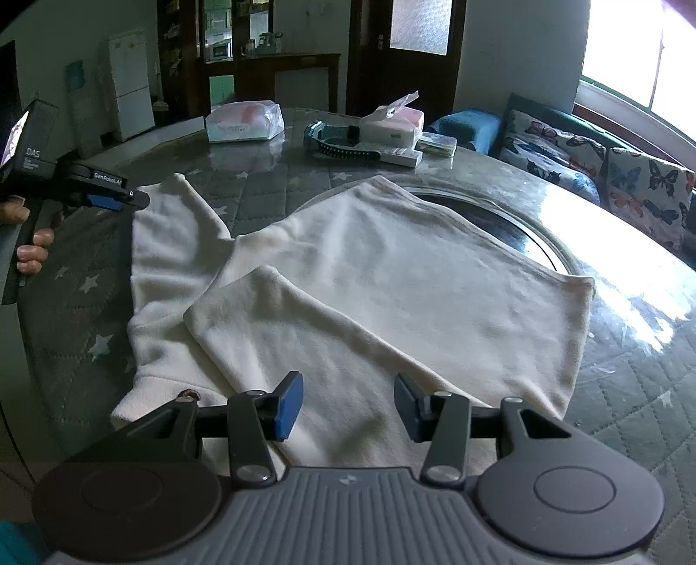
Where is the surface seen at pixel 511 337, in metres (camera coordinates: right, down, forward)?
(0.121, 0.027, 0.217)

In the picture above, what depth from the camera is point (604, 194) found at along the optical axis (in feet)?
4.21

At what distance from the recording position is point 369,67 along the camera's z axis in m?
2.08

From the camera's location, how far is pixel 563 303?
245 millimetres

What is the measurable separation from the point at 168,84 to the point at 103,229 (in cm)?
443.8

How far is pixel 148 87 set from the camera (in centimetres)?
271.7

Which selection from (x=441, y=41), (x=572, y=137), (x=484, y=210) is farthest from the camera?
(x=441, y=41)

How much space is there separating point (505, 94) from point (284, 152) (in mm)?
1848

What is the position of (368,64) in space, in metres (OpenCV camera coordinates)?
(0.160, -1.886, 2.052)

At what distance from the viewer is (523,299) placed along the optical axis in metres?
0.25

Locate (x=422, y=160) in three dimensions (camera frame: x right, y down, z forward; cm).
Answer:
(11.6, -22.0, 46.0)

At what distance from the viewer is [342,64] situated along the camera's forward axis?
6.573ft

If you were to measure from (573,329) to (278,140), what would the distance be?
1.684 feet

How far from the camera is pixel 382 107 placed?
1.601 ft

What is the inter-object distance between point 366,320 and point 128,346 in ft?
0.58

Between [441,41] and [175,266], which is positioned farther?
[441,41]

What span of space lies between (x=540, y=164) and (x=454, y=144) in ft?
3.99

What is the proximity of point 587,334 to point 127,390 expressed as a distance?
35.8cm

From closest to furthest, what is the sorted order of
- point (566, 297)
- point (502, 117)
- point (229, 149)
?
point (566, 297), point (229, 149), point (502, 117)

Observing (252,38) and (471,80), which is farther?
(252,38)

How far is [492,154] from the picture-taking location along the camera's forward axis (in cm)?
147.7

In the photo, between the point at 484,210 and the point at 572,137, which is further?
the point at 572,137

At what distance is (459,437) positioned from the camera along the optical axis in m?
0.07
